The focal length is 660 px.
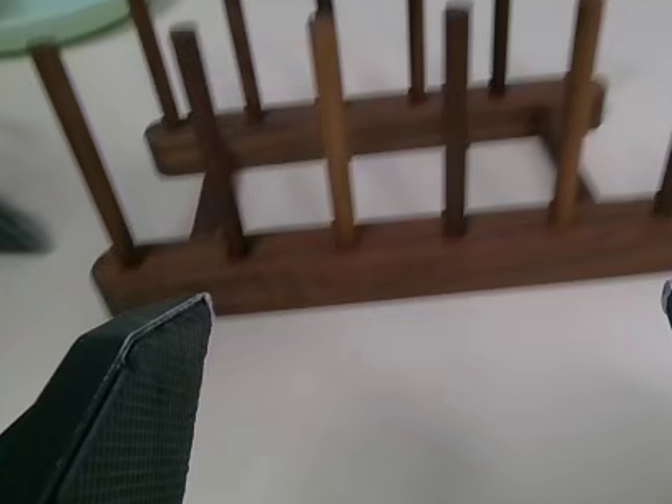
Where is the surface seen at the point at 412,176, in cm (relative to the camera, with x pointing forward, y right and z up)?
(28.6, 3.4, 3.3)

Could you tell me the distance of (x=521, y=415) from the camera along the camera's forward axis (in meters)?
0.179

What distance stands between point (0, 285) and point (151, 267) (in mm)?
74

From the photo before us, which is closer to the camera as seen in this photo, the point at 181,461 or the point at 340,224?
the point at 181,461

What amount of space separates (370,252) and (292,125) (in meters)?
0.105

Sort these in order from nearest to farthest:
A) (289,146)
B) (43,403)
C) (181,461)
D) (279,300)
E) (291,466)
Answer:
(43,403) < (181,461) < (291,466) < (279,300) < (289,146)

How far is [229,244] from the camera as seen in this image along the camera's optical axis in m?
0.225

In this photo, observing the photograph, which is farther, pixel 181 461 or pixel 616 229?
pixel 616 229

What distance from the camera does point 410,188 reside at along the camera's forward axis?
27.9 cm

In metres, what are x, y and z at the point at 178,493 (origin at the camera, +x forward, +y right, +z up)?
(0.086, -0.020, -0.031)

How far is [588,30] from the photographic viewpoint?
181mm

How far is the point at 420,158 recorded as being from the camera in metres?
0.297

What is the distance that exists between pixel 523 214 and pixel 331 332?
0.079 meters

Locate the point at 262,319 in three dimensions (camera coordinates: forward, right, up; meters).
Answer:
(0.229, -0.025, -0.023)

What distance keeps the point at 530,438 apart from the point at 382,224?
9.1cm

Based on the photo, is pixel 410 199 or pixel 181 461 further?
pixel 410 199

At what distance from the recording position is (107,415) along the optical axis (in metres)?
0.066

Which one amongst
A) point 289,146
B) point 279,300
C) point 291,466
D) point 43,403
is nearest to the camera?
point 43,403

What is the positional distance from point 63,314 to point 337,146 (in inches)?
4.75

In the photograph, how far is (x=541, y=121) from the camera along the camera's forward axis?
0.971 feet

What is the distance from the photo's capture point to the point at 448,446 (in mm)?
176

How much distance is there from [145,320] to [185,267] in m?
0.145

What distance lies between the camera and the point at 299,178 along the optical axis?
11.76 inches
